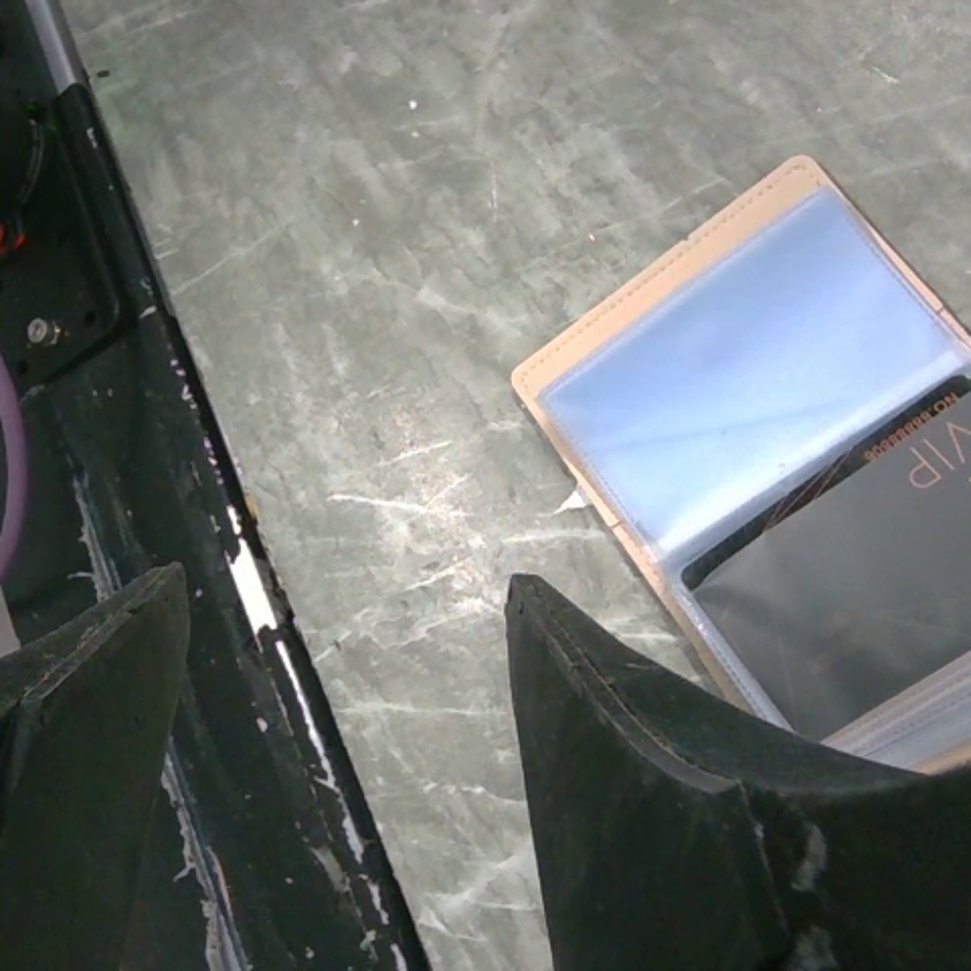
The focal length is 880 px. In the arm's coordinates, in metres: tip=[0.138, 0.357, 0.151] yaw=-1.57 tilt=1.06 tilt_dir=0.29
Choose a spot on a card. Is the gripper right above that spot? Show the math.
Card: at (957, 531)
Going straight down, the gripper lands at: (562, 588)
Gap right in the picture ~ 0.103 m
Gap up in the picture ~ 0.014 m
Picture right, in the arm's axes = (cos(yaw), sin(yaw)) = (cos(-1.57), sin(-1.57)) = (0.001, -1.000)
Picture up, in the arm's axes = (-sin(yaw), cos(yaw)) = (1.000, 0.001)
Move = gap right * picture right + gap up * picture up = 0.103 * (0.001, -1.000) + 0.014 * (1.000, 0.001) = (0.014, -0.103) m
Goal = tip + move = (0.138, 0.357) + (0.014, -0.103) = (0.152, 0.254) m
Distance to move = sqrt(0.014**2 + (-0.103)**2) = 0.104 m
Lined up (within 0.02 m)? 0.104 >= 0.02, so no
